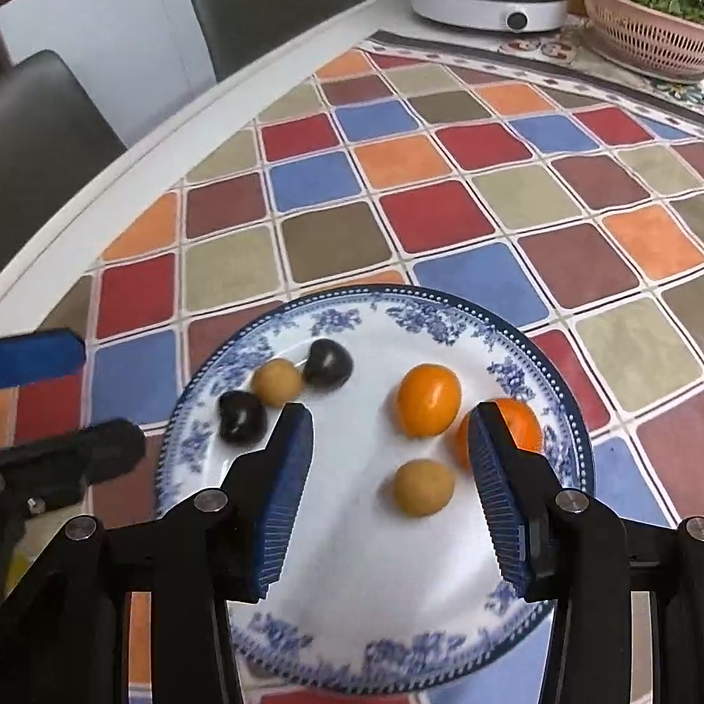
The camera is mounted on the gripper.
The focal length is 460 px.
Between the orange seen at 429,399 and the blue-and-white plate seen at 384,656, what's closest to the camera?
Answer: The blue-and-white plate
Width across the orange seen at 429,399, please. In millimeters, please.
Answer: Around 32 mm
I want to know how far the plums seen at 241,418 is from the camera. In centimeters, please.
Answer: Around 20.8 cm
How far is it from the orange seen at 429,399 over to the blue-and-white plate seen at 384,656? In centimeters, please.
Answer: Around 12.2 cm
